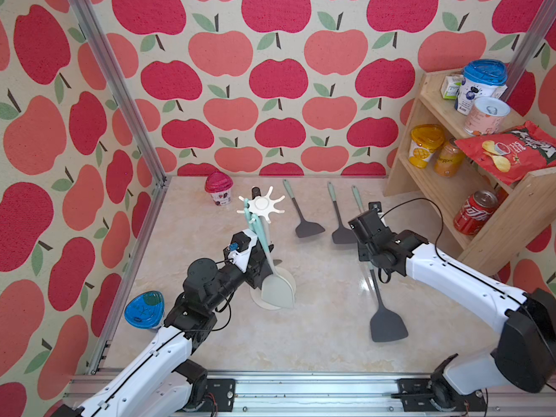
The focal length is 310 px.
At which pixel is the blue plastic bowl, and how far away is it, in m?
(145, 310), 0.792 m
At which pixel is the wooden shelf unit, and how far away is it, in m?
(482, 219), 0.736 m
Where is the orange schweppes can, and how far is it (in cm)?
(448, 160), 88.4 cm
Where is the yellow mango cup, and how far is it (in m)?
(426, 138), 0.909 m
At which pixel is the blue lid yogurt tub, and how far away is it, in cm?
(481, 78), 70.6 cm
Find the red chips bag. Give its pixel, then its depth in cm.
(507, 157), 63.4 cm
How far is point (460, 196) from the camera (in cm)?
89.1
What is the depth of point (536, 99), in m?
0.85
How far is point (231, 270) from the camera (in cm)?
67.4
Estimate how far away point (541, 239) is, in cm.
80.5
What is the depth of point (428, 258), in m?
0.56
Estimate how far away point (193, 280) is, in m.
0.57
